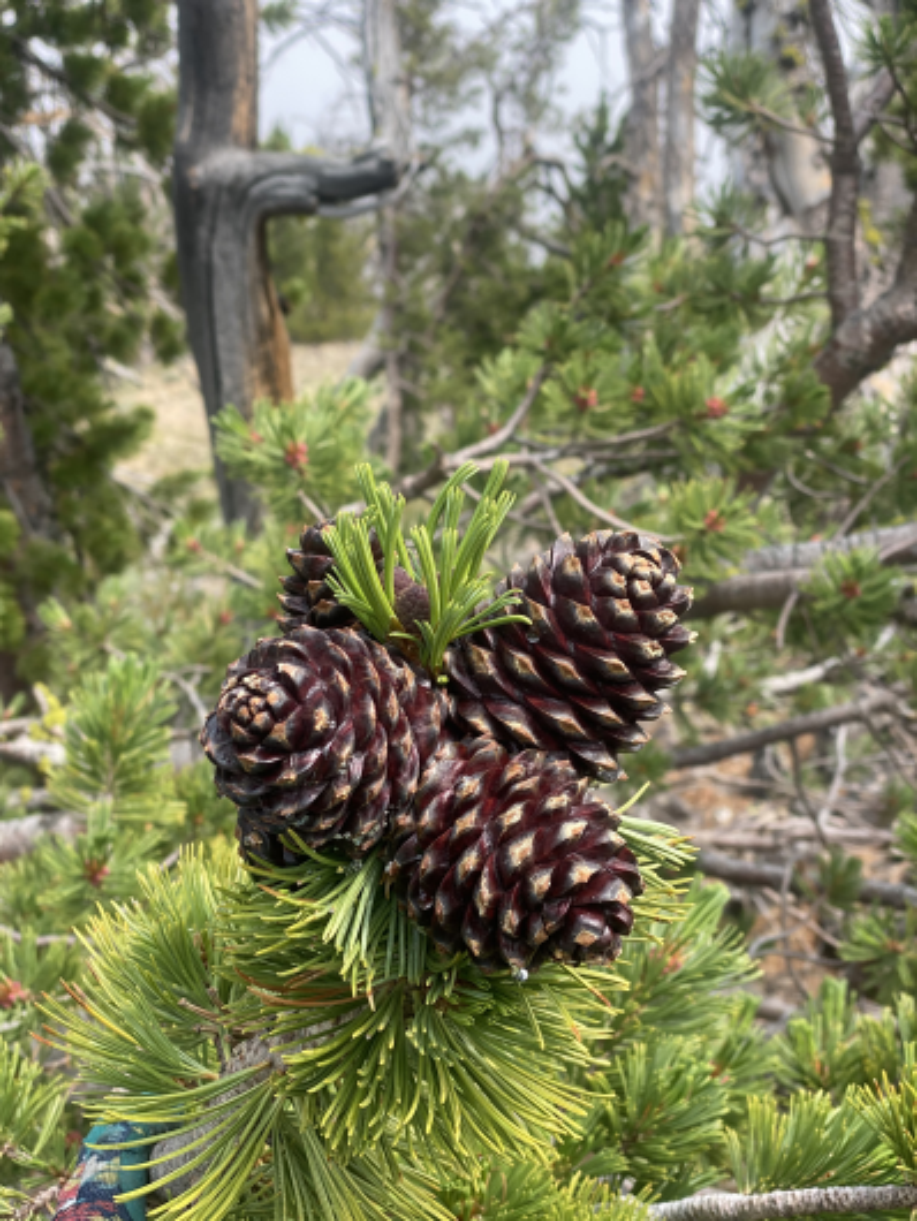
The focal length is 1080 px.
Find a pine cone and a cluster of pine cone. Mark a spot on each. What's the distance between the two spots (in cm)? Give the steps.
Pine cone: pixel (512, 860), depth ~ 25.2 cm
Cluster of pine cone: pixel (464, 745), depth ~ 28.5 cm
Offset in the image plane ~ 2.5 cm
Depth offset = 28.5 - 25.2 = 3.3 cm
Straight-line distance = sqrt(offset in the image plane**2 + depth offset**2) = sqrt(2.5**2 + 3.3**2) = 4.1 cm
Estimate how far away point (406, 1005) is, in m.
0.284
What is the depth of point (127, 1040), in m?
0.315
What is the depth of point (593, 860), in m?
0.255
